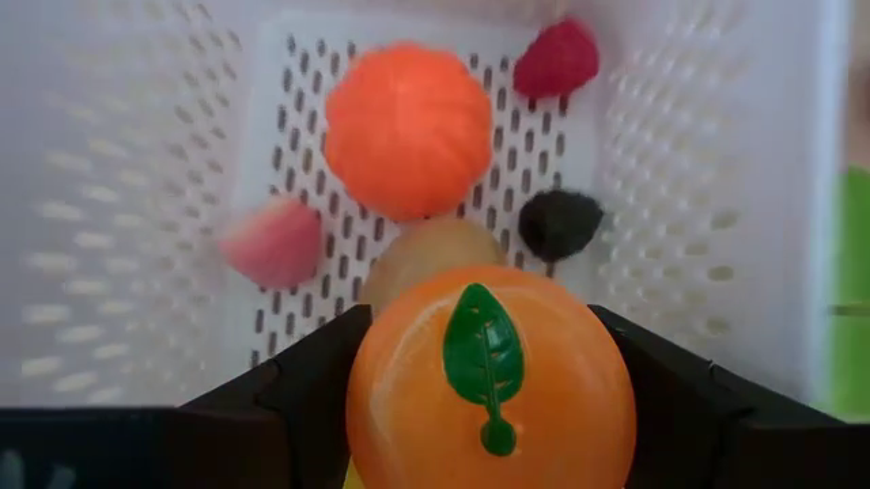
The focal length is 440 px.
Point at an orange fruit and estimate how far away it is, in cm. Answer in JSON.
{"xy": [427, 446], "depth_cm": 6.7}
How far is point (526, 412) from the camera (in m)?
0.068
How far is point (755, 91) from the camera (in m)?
0.093
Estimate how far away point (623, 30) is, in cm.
15.9
